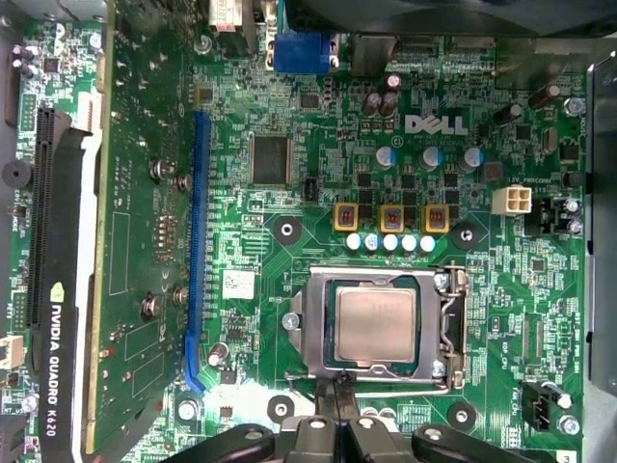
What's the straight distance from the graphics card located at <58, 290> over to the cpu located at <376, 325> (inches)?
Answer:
4.4 in
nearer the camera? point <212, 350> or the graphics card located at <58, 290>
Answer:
the graphics card located at <58, 290>
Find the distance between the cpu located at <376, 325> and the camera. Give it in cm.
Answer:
15.5 cm
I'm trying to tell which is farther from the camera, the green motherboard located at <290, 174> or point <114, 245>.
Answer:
the green motherboard located at <290, 174>
